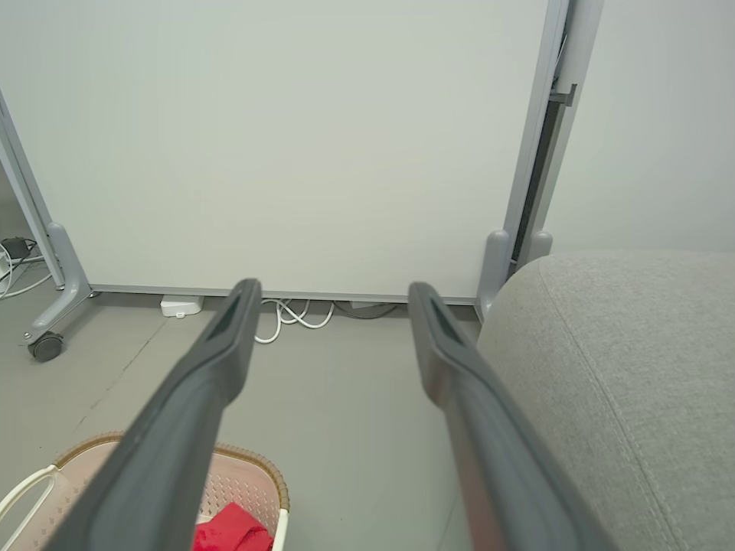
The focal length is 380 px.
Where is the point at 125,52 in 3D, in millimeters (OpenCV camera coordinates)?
(-413, -382, 587)

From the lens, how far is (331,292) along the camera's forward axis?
842 mm

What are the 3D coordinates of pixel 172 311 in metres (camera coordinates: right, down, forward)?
(-0.479, 0.088, 0.879)

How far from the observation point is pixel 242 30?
0.57 metres

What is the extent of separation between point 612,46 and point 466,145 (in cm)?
25.0

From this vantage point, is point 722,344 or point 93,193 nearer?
point 722,344

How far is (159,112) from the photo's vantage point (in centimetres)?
64.0

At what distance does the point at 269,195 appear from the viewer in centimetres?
72.0

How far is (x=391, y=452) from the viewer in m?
0.61

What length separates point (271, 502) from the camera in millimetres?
423

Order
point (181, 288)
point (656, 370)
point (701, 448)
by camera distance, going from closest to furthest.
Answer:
1. point (701, 448)
2. point (656, 370)
3. point (181, 288)

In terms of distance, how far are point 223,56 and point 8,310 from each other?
89.9cm

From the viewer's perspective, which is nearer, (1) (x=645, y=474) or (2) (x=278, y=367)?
(1) (x=645, y=474)

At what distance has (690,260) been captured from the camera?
0.42m

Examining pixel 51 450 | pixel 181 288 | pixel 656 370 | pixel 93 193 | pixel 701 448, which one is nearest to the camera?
pixel 701 448

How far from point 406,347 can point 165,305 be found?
582 mm

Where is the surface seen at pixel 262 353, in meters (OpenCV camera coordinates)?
(-0.226, 0.167, 0.781)

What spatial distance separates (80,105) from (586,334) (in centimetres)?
86.3

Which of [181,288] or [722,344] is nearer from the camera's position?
[722,344]

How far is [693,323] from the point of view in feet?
1.05

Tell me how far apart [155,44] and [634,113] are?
0.80 m

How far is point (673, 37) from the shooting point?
559 mm

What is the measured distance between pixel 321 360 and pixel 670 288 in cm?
58.4
